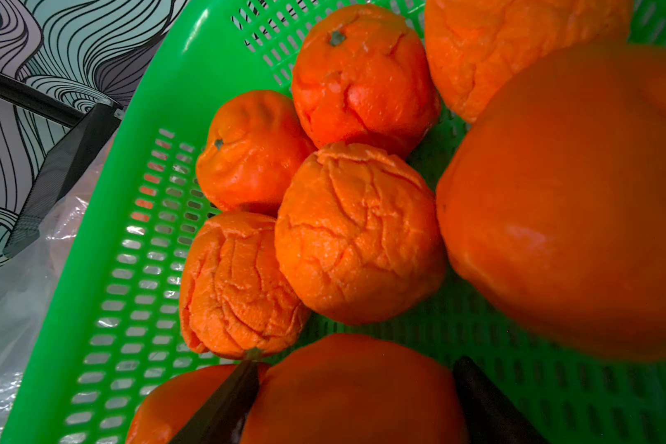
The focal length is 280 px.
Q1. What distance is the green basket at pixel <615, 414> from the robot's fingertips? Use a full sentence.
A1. The gap between the jaw tips and the green basket at pixel <615, 414> is about 8.4 centimeters.

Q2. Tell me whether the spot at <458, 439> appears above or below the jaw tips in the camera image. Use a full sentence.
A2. In the camera image, the spot at <458, 439> is below the jaw tips.

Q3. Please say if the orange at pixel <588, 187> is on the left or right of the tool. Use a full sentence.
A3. To line up with the orange at pixel <588, 187>, the gripper must shift right.

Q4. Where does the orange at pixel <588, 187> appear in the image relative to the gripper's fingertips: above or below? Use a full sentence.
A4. In the image, the orange at pixel <588, 187> is above the gripper's fingertips.

